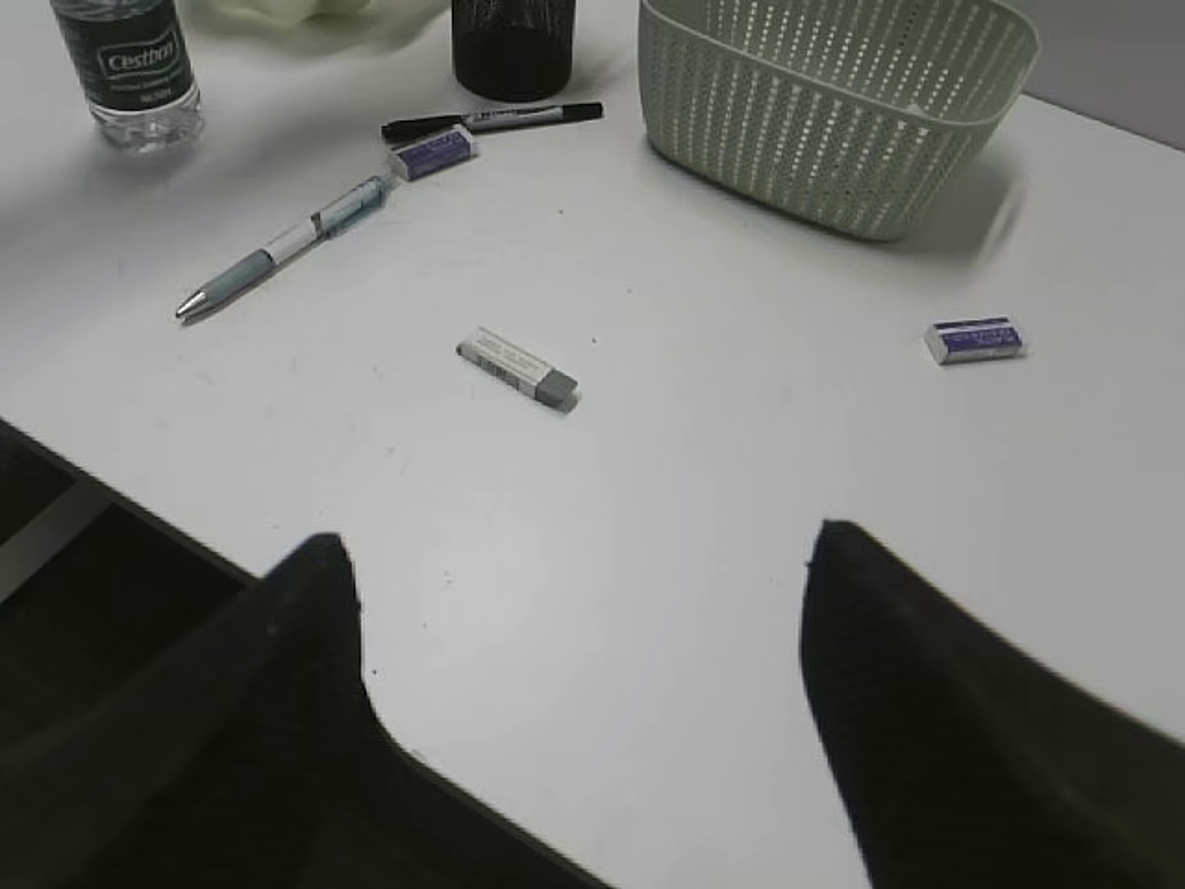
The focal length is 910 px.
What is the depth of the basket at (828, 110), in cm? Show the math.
Real span ≈ 18.6 cm
Edge pixels: (647, 120), (1000, 120)
Span in pixels = 1000 − 647 = 353 px
Distance = focal length × real span / span in pixels = 910 × 18.6 / 353 = 47.9 cm
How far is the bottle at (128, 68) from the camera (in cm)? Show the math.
Real span ≈ 5.3 cm
Edge pixels: (83, 81), (186, 52)
Span in pixels = √((186 − 83)² + (81 − 52)²) = 107 px
Distance = focal length × real span / span in pixels = 910 × 5.3 / 107 = 45.1 cm
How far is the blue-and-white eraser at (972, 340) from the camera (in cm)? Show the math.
Real span ≈ 4.7 cm
Edge pixels: (929, 345), (1021, 336)
Span in pixels = √((1021 − 929)² + (345 − 336)²) = 92 px
Distance = focal length × real span / span in pixels = 910 × 4.7 / 92 = 46.5 cm
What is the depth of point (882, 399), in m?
0.440
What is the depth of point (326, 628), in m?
0.106
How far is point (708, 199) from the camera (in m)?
0.525
